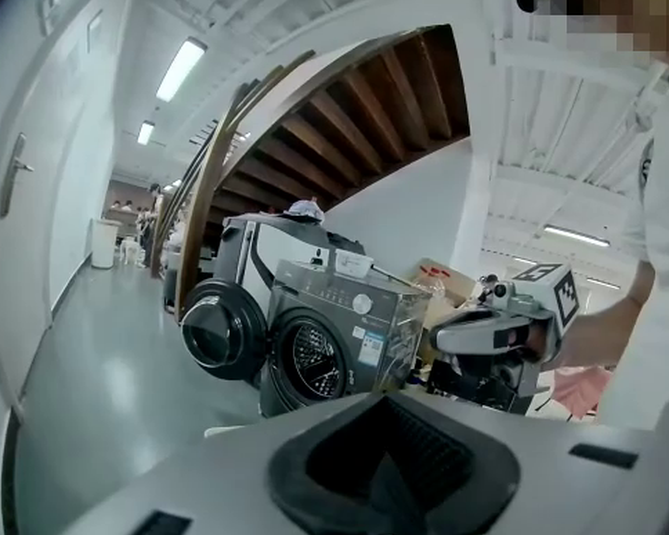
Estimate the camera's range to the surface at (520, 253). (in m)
4.015 m

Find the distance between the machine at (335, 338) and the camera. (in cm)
72.4 cm

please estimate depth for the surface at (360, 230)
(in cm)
243.2 cm

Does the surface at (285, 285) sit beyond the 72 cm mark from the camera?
yes

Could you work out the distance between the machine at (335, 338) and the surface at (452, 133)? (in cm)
232.1 cm

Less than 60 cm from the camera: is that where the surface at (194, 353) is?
no

